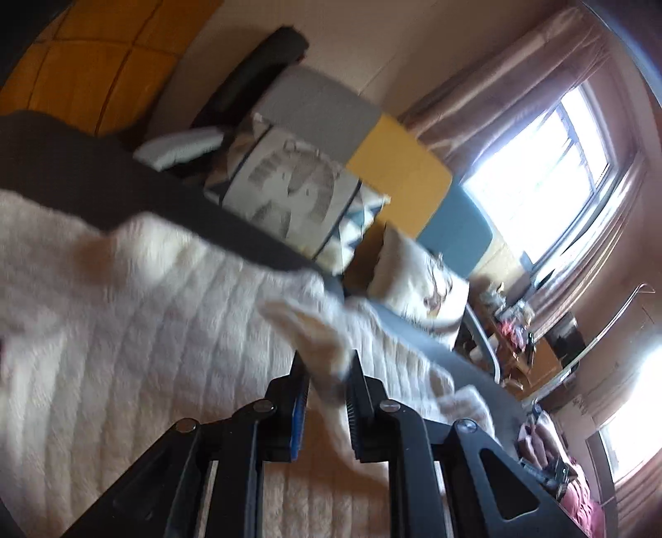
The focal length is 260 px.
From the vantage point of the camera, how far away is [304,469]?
13.4 cm

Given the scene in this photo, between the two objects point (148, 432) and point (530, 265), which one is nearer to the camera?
point (148, 432)

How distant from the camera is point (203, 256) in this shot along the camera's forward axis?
210 millimetres

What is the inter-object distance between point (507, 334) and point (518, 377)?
1.174 ft

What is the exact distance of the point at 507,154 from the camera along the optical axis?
100.2 centimetres

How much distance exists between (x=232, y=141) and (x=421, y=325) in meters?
0.87

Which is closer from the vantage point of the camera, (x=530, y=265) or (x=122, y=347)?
(x=122, y=347)

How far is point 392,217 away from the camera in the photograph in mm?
849

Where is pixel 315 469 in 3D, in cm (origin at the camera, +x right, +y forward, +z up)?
(-0.7, 13.8, -11.9)

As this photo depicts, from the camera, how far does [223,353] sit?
0.16 m

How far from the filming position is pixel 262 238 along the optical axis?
1.071 ft

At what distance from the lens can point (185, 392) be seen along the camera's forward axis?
0.415 ft

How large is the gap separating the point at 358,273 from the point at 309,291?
2.086ft

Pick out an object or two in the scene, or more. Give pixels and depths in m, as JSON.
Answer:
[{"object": "sweater", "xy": [137, 323], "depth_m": 0.133}]

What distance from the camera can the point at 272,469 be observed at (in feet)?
0.41

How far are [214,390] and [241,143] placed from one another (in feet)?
2.27

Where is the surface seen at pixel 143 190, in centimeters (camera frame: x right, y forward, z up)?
(-21.5, 22.8, 11.8)

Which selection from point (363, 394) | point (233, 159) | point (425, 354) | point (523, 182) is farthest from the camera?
point (523, 182)
